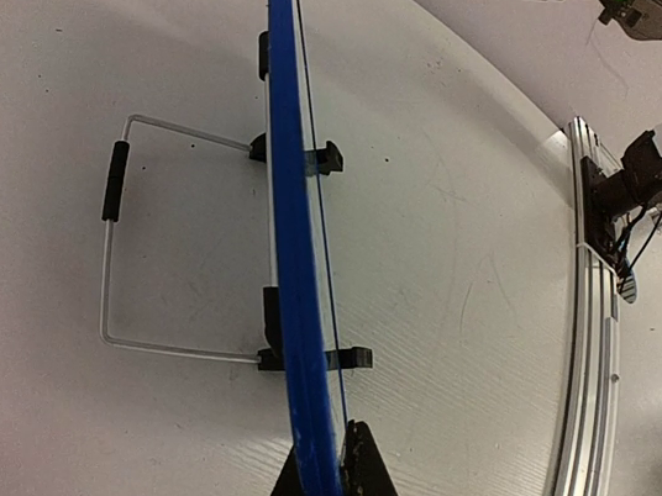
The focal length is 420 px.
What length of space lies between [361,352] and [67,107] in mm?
275

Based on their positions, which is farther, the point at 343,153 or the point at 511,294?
the point at 511,294

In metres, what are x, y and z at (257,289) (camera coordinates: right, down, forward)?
(-0.050, 0.028, 0.282)

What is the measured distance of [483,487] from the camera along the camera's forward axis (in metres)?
0.296

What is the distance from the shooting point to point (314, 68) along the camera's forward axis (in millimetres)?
399

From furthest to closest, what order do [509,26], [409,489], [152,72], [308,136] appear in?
1. [509,26]
2. [308,136]
3. [152,72]
4. [409,489]

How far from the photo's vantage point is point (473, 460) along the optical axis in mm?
303

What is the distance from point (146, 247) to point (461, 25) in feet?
1.995

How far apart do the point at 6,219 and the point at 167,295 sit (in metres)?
0.120

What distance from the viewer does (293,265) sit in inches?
2.58

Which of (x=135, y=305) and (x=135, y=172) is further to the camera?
(x=135, y=172)

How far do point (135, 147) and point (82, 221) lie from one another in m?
0.070

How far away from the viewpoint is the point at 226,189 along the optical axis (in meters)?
0.300

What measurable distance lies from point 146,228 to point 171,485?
162 millimetres

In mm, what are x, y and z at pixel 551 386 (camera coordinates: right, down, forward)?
(226, 146, 379)

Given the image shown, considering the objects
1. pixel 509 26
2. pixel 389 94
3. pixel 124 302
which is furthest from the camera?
pixel 509 26

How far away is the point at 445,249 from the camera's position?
381 mm

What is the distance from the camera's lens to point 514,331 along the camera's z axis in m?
0.383

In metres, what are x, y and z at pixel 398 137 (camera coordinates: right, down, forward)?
(0.068, -0.112, 0.414)

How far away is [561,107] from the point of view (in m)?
0.649

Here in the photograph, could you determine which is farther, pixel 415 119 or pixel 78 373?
pixel 415 119

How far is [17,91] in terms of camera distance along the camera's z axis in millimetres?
243

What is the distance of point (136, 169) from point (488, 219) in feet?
1.138
